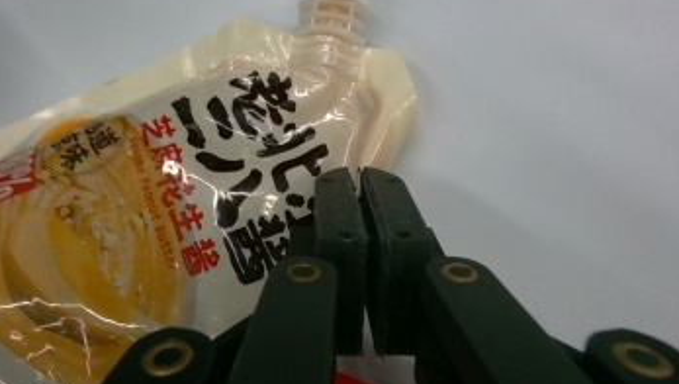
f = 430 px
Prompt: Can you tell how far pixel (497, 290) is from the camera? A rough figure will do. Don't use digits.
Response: seven centimetres

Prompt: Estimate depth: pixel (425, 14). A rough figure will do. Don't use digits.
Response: fourteen centimetres

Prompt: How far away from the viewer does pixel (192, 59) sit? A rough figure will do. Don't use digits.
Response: thirteen centimetres

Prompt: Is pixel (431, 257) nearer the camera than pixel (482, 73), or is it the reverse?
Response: pixel (431, 257)

